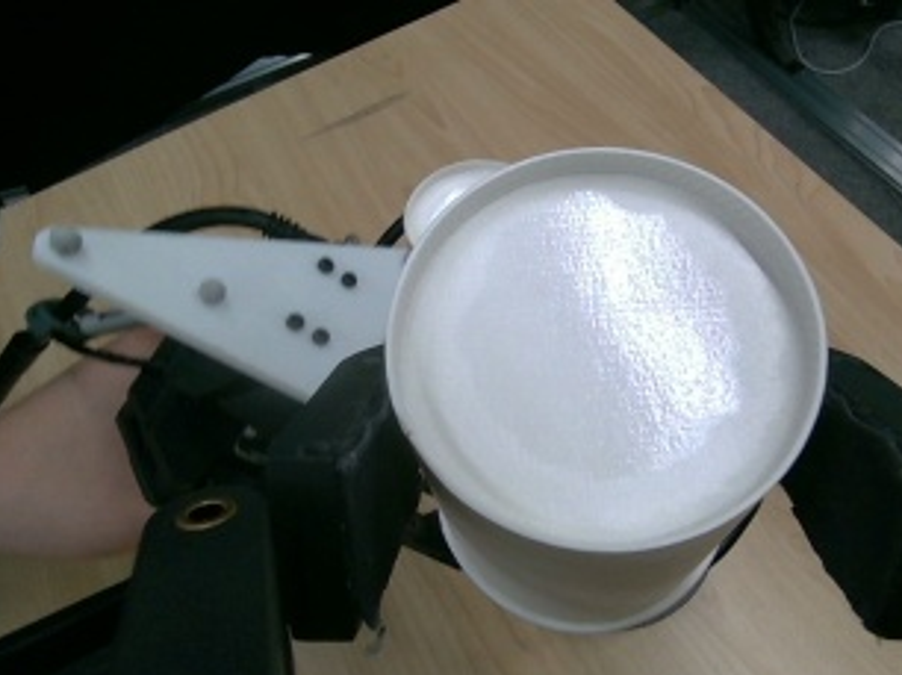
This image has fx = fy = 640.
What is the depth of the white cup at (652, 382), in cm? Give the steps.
Real size: about 5.5 cm
Edges: (399, 414), (823, 361)
Apparent size = sqrt((823 - 399)^2 + (414 - 361)^2) = 427 px
Distance from the camera = focal length * real size / apparent size = 640 * 5.5 / 427 = 8.2 cm
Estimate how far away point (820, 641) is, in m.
0.321
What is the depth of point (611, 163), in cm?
9.4
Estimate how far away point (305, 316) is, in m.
0.176
